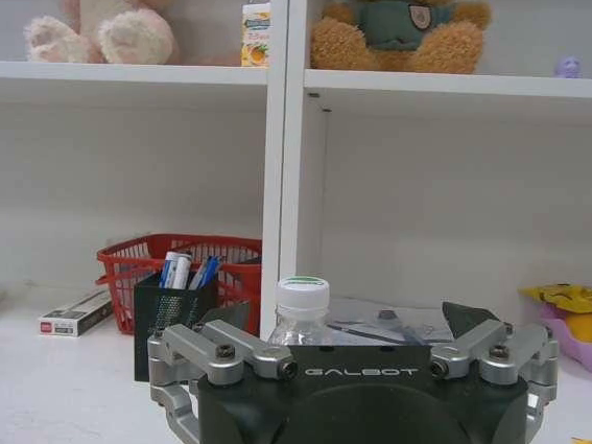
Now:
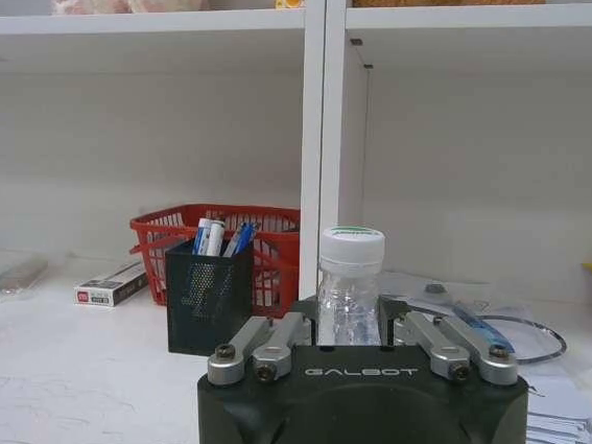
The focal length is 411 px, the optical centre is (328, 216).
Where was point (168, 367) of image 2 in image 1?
[136, 395]
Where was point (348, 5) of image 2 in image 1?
[306, 65]
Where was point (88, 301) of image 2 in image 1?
[51, 331]
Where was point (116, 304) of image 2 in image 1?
[80, 334]
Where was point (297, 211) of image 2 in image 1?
[259, 242]
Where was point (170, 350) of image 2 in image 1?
[137, 379]
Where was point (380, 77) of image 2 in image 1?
[336, 121]
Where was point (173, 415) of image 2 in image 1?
[141, 441]
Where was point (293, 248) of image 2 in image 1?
[256, 279]
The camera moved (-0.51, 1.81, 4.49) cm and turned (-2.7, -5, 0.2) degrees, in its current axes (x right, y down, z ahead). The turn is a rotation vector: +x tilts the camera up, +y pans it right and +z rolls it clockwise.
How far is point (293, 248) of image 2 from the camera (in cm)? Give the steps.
Match in image 1: (256, 279)
Lens distortion: small
Corrected for the turn = (256, 279) rotated by (2.7, 5, -0.2) degrees = (293, 259)
Parallax in y = 259 - 248 = 11 px
Pixels from centre = 259 - 216 = 43 px
Depth = (focal length * move down - pixels from centre * move ahead) / parallax = (411 * 1.81 - 43 * 4.49) / 11 = (743.91 - 193.07) / 11 = 550.84 / 11 = 50.1 cm
